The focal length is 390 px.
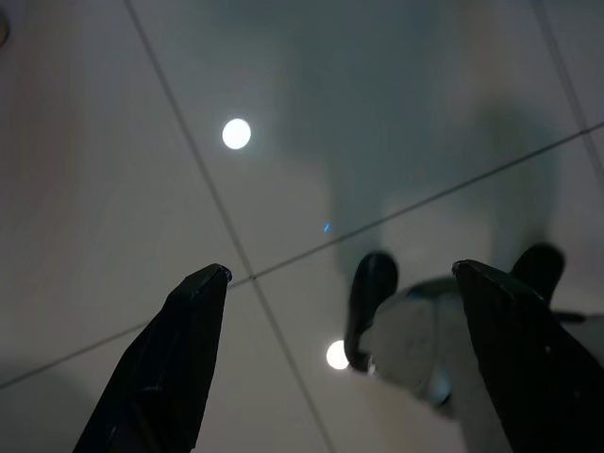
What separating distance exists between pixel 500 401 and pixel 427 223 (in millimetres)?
556

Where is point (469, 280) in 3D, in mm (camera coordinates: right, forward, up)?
(43, 101, -14)

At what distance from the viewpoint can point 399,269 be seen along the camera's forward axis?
0.621m

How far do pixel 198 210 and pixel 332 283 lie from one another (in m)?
0.248

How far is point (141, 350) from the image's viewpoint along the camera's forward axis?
7.3cm

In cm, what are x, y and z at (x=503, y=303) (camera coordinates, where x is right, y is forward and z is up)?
(4.4, 8.6, -1.7)

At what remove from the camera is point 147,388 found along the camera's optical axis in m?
0.066

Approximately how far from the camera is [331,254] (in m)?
0.624

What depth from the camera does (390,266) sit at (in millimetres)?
609

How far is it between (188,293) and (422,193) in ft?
1.886

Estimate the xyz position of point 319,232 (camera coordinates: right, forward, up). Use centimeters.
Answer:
(2.3, 62.3, -0.9)

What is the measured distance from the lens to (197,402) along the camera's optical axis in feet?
0.277

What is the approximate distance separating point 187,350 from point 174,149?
23.69 inches

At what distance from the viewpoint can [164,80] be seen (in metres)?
0.625

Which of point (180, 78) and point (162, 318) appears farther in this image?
point (180, 78)

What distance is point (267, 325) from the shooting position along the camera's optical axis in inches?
24.95

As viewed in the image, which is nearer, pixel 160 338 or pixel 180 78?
pixel 160 338

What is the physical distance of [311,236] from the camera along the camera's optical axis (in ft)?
2.047

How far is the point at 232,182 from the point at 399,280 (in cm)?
31.2

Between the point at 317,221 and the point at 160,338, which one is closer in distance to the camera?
the point at 160,338

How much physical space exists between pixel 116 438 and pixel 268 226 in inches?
22.26
